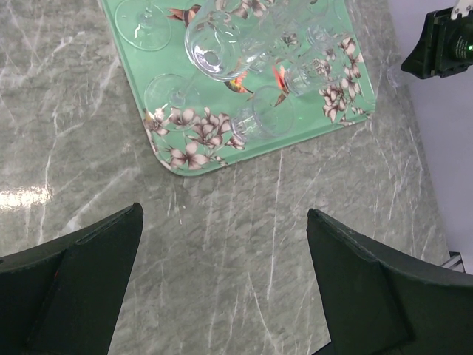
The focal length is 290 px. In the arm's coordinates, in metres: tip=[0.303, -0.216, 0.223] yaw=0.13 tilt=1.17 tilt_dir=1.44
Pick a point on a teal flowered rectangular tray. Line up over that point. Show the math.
Teal flowered rectangular tray: pixel (204, 148)
Where the gripper would land: (136, 227)
Error right in the image ≈ 0.076 m
Error up in the image ≈ 0.104 m
Image right, in the arm's axes = (cos(yaw), sin(yaw)) = (cos(0.13), sin(0.13)) = (0.992, 0.130)
Image up, in the arm's axes = (-sin(yaw), cos(yaw)) = (-0.130, 0.992)
Move = error right * image right + error up * image up = 0.076 * (0.992, 0.130) + 0.104 * (-0.130, 0.992) = (0.062, 0.113) m
Goal = tip + move = (0.303, -0.216) + (0.062, 0.113) = (0.365, -0.103) m
Distance to move = sqrt(0.062^2 + 0.113^2) = 0.129 m
Lined up already (within 0.02 m)? 0.129 >= 0.02, so no
